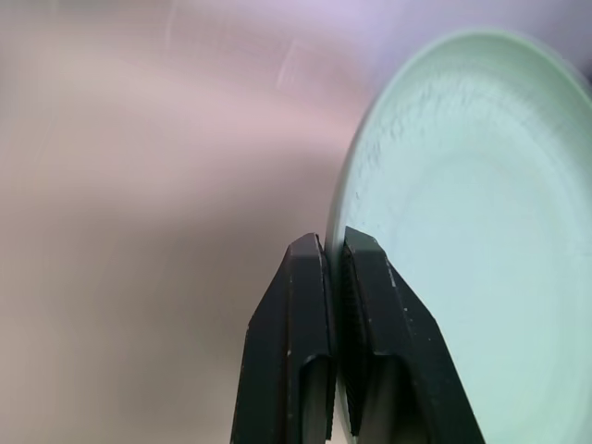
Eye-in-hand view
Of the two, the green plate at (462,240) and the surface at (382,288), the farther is the green plate at (462,240).
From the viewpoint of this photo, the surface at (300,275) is 73 mm away.
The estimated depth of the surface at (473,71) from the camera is 149 mm.
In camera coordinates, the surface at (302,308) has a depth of 67 mm.
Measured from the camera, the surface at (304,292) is 70 mm away.
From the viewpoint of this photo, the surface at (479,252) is 144 mm away.
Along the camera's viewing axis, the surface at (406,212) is 130 mm out.
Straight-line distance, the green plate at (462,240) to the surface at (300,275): 92 mm.
